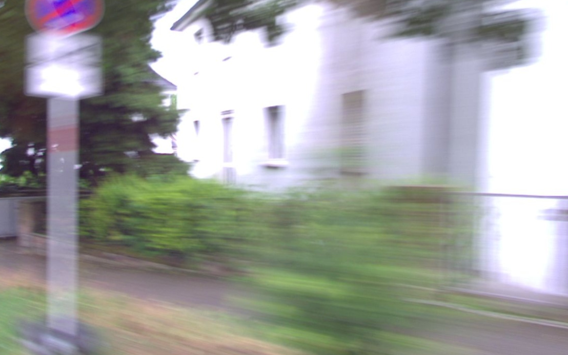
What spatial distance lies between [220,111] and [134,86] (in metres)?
5.09

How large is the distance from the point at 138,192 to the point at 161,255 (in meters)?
1.28

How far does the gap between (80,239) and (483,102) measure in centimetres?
781

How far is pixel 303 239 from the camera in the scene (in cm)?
728

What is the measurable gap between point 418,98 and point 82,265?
657 centimetres

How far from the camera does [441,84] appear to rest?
24.0 feet

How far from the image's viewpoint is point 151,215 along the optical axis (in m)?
8.66

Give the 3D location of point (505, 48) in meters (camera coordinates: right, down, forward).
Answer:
(2.62, -1.50, 6.57)

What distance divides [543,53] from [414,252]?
239 centimetres

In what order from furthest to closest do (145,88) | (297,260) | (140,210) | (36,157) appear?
(36,157), (145,88), (140,210), (297,260)

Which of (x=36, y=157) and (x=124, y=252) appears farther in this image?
(x=36, y=157)

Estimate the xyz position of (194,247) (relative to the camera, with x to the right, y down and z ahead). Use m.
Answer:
(-1.44, 1.09, 8.06)

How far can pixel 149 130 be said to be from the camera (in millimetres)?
12519

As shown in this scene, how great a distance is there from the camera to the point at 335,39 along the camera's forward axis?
9.57 ft

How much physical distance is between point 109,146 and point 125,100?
1.00 metres

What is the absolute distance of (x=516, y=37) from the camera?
4593 mm

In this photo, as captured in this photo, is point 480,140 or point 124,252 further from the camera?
point 124,252

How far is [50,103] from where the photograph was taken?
28.5 feet

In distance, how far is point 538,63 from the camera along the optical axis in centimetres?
485

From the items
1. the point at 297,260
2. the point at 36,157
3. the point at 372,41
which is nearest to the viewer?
the point at 372,41

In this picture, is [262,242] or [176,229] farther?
[176,229]

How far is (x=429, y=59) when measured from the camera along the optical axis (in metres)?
7.60

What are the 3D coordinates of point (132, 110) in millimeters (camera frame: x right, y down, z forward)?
(-3109, -1322, 10187)
